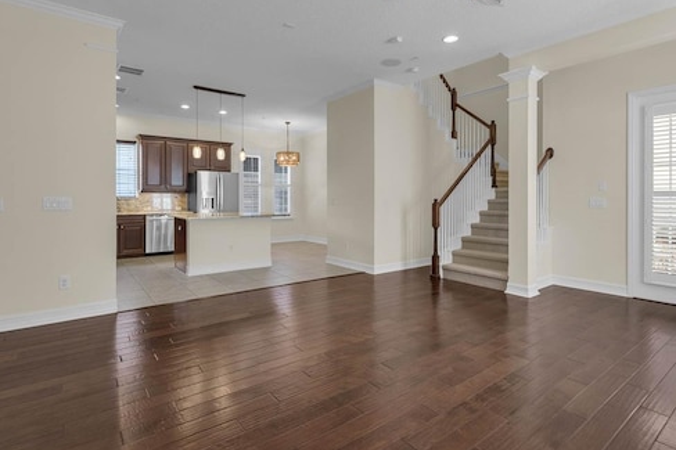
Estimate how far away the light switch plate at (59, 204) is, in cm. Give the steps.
Endpoints: (41, 203), (72, 203)
Physical span ≈ 29.3 cm
Span in the image = 72 - 41 = 31 px
Focal length ≈ 370 px
Depth = focal length · physical span / span in the image = 370 · 29.3 / 31 = 349.7 cm
